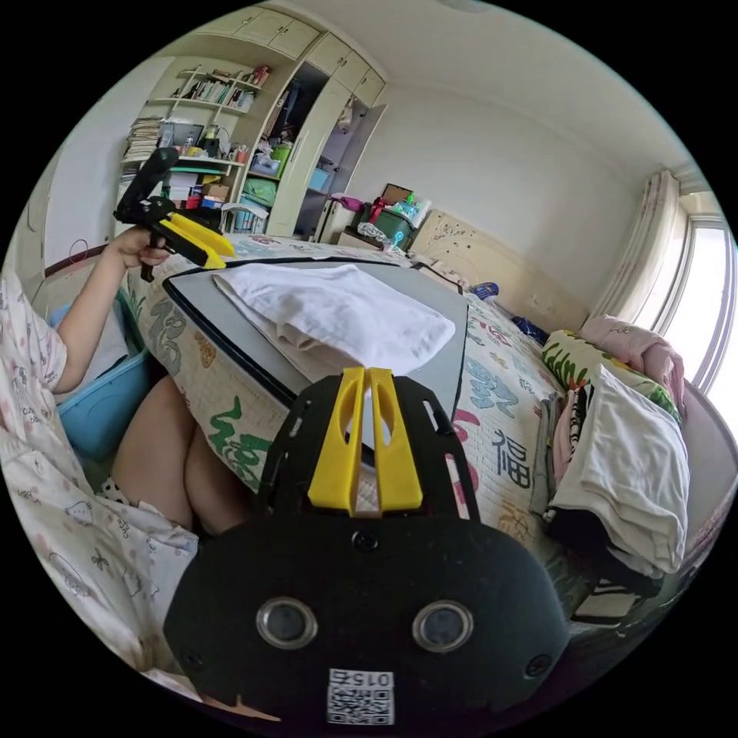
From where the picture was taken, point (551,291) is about 7.2 feet away.
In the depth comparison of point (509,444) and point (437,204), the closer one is point (509,444).
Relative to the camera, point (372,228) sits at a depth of 8.0 feet.
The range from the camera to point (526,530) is 0.7 feet.
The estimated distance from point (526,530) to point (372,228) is 10.1 feet.
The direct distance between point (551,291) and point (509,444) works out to 10.5 feet.
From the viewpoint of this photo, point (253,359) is 0.8 feet away.
